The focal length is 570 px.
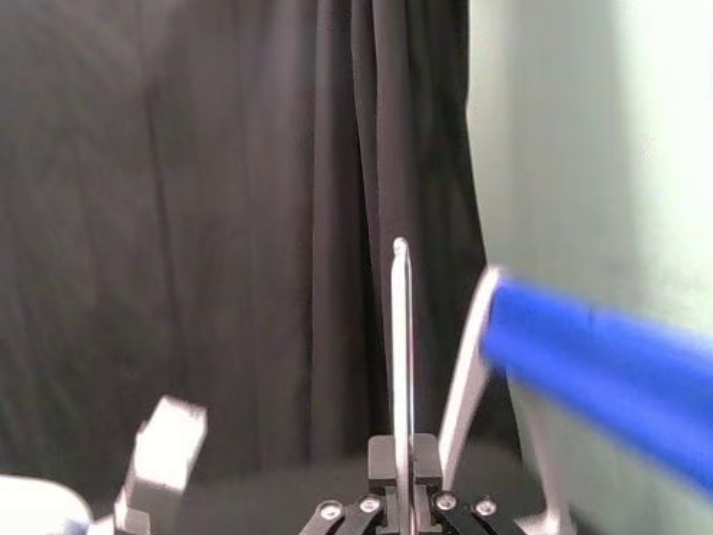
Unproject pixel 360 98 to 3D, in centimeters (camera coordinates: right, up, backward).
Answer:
(0.8, 29.9, -98.8)

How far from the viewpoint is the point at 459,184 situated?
3.321ft

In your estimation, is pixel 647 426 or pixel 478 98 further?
pixel 478 98

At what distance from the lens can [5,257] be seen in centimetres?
125.3

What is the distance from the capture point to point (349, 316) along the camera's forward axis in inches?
41.44

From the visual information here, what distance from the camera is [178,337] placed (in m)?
1.244

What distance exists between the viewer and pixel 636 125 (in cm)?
81.8

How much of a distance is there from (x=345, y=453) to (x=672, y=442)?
84.2 cm

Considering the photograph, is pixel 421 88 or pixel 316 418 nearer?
pixel 421 88

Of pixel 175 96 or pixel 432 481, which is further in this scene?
pixel 175 96

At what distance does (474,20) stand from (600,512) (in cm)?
104.5

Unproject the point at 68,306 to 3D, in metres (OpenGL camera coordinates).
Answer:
(-0.637, -0.085, -1.258)

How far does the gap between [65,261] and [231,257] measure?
37.6 centimetres

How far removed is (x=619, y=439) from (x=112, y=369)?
1174mm

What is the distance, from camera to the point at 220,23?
1.142 m

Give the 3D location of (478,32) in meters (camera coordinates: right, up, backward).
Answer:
(0.274, 0.530, -1.244)

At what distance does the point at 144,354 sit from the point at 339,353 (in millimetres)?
482

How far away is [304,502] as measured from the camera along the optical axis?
2.172 ft

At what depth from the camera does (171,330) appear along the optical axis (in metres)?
1.244

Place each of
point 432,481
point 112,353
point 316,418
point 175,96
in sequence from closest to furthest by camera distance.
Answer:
point 432,481, point 316,418, point 175,96, point 112,353

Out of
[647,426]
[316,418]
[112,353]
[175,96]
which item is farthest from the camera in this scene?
[112,353]

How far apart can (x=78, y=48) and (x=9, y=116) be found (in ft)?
0.707

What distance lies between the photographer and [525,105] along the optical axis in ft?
3.581
